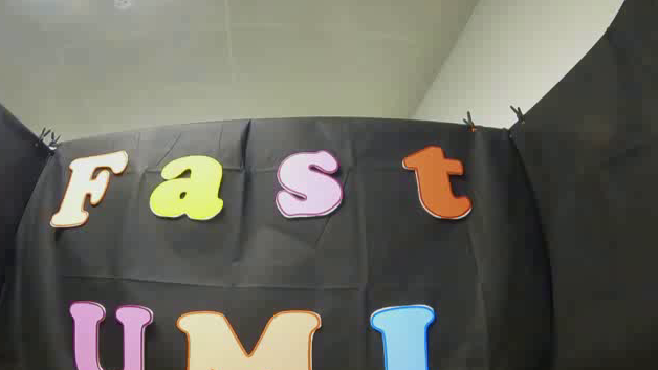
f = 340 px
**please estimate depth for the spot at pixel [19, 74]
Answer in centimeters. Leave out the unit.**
179.4

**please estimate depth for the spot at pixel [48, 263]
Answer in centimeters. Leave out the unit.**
72.6

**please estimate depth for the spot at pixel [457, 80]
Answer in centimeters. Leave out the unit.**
213.6

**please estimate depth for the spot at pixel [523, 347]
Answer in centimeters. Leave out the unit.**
65.7

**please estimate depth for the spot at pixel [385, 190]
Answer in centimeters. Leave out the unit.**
95.1

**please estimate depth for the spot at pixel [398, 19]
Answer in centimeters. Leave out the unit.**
206.2

